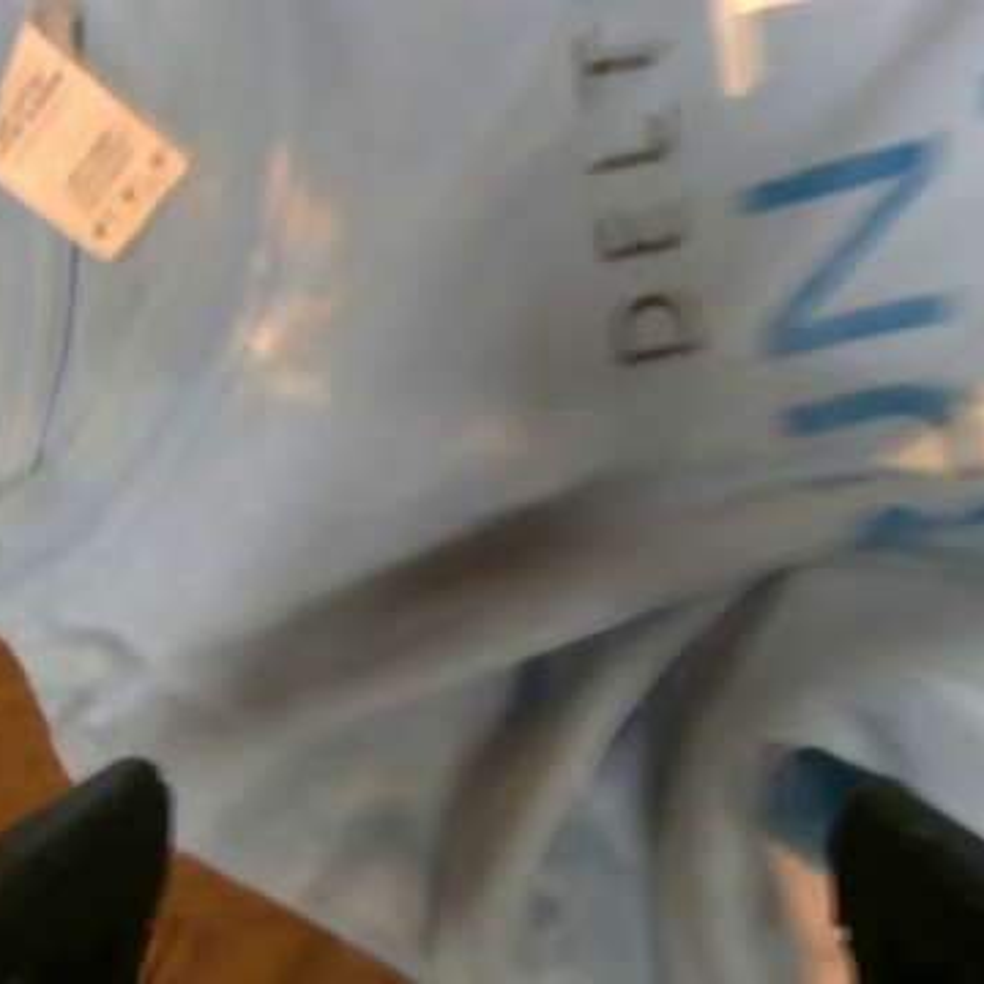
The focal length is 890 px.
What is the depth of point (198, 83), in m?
0.16
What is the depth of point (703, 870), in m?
0.18
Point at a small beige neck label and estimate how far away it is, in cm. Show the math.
Location: (77, 154)
Edges: (18, 199), (112, 93)
Span in the image = sqrt((112 - 18)^2 + (199 - 93)^2) = 142 px
Real span ≈ 2.7 cm
Depth = focal length * real span / span in the image = 890 * 2.7 / 142 = 16.9 cm
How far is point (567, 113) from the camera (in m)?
0.16
